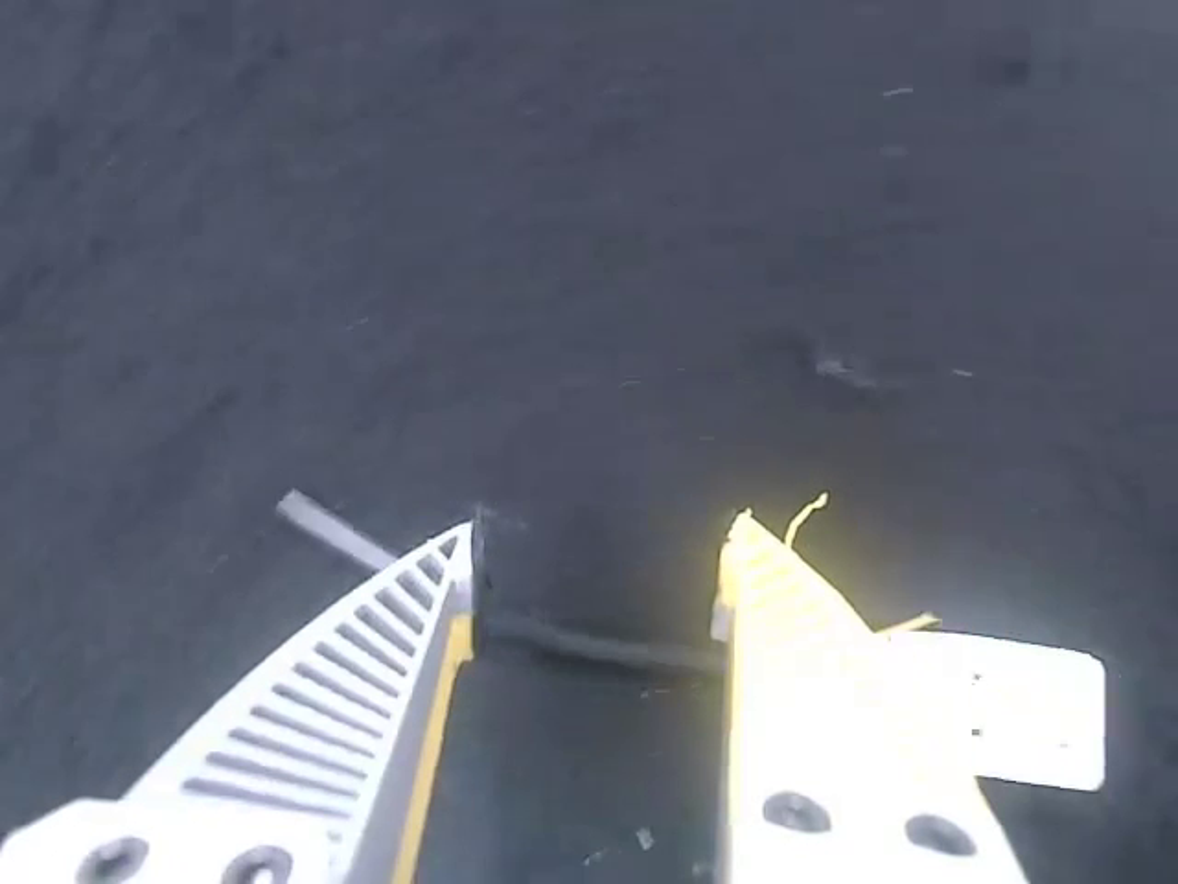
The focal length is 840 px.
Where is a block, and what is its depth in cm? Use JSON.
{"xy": [1004, 709], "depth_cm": 19.5}
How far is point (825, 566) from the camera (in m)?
0.196
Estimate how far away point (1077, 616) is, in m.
0.208
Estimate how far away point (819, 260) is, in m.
0.218
